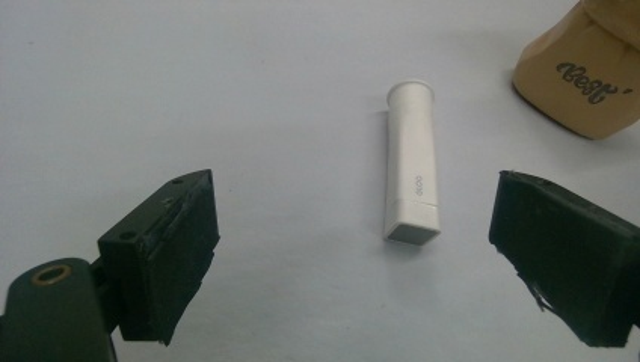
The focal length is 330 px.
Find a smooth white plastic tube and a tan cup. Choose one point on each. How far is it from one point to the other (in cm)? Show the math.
Smooth white plastic tube: pixel (412, 220), depth ≈ 13.8 cm
Tan cup: pixel (577, 76), depth ≈ 19.8 cm
Difference in the image plane ≈ 14.3 cm
Depth difference = 19.8 − 13.8 = 6.0 cm
Total distance = √(difference in the image plane² + depth difference²) = √(14.3² + 6.0²) = 15.5 cm
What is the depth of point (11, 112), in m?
0.155
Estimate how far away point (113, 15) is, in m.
0.208
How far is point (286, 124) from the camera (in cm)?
18.1
